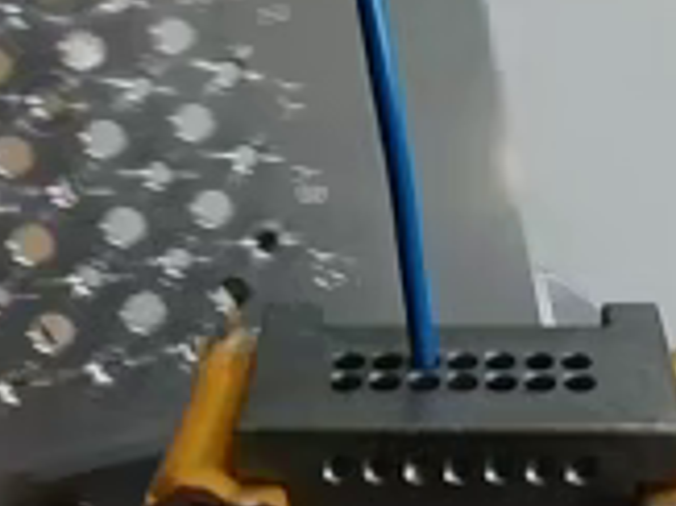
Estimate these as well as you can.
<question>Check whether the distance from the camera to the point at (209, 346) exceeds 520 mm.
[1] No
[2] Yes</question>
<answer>1</answer>
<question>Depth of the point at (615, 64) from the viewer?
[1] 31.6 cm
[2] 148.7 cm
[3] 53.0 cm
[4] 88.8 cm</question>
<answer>1</answer>
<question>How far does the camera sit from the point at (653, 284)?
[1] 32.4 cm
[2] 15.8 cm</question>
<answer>1</answer>
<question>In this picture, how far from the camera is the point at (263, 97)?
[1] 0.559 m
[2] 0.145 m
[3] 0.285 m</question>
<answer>3</answer>
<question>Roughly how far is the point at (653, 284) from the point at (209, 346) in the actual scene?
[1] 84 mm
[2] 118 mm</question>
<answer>2</answer>
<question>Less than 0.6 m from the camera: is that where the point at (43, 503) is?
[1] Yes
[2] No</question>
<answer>1</answer>
